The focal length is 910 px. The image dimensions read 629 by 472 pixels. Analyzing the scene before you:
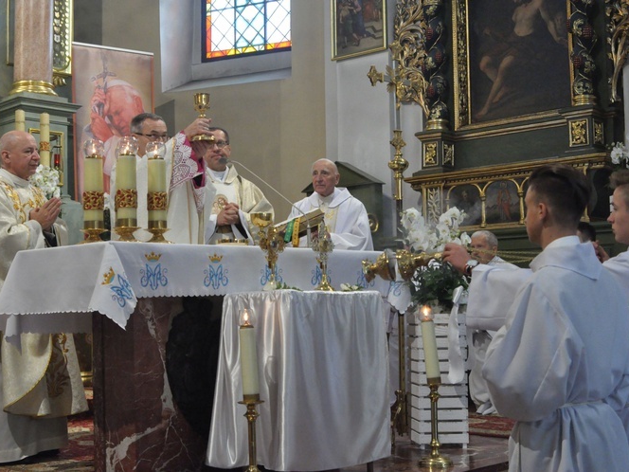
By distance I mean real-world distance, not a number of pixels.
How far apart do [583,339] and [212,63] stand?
1104 cm

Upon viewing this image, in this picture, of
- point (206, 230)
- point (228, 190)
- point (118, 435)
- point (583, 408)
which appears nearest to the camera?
point (583, 408)

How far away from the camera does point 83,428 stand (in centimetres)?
652

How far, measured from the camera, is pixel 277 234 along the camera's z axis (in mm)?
4465

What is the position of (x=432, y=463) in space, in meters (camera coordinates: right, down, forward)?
(0.59, 1.14, 4.57)

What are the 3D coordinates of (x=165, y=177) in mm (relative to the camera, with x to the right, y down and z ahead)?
(-750, -293, 4593)

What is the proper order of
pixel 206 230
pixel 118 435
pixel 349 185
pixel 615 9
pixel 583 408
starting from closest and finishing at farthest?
pixel 583 408, pixel 118 435, pixel 206 230, pixel 615 9, pixel 349 185

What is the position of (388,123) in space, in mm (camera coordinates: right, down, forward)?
(862, -1301, 10587)

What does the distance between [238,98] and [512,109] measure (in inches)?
164

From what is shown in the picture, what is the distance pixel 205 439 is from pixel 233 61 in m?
9.05

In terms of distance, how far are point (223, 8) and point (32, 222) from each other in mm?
8599

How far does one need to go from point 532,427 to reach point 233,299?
73.5 inches

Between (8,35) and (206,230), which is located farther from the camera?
(8,35)

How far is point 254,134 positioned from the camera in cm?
1223

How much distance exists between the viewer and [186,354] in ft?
14.9

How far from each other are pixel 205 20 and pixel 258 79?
1690 millimetres

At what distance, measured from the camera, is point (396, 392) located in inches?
223

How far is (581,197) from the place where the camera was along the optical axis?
9.04 feet

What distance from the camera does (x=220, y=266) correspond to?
448cm

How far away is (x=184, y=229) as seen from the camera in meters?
5.23

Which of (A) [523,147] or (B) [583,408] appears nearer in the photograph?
(B) [583,408]

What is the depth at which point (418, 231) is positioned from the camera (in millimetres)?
5645

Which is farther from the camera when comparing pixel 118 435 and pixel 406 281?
pixel 406 281
